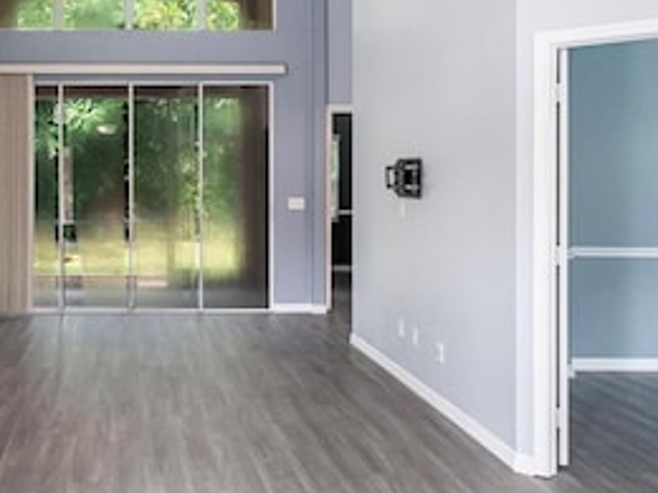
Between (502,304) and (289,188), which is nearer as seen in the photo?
(502,304)

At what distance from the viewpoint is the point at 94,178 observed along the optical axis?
7361 millimetres

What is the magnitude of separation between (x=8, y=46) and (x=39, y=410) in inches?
177

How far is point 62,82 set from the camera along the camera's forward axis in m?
7.17

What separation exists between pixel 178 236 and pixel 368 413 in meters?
3.68

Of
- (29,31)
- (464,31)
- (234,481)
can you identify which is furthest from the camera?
(29,31)

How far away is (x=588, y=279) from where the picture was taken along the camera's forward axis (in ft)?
19.3

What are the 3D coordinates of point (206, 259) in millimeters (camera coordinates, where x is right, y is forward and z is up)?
(-1387, 7807, -135)

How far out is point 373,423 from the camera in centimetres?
454

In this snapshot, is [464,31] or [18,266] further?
[18,266]

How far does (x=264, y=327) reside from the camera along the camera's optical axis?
7.18 meters

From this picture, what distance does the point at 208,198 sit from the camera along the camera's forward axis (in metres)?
7.77

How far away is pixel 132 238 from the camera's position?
7.50 meters

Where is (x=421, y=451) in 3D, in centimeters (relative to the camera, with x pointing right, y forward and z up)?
(43, 415, -108)

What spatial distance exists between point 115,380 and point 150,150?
3.22 m

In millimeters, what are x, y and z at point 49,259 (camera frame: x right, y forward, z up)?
(-3050, 7307, -152)

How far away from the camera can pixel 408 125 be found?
521 centimetres

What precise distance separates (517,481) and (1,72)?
6.03 meters

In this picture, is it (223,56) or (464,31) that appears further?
(223,56)

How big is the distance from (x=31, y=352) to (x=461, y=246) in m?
3.53

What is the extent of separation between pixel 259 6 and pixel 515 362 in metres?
5.19

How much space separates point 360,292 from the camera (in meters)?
6.36

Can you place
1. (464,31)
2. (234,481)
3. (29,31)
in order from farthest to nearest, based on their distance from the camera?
(29,31) > (464,31) > (234,481)
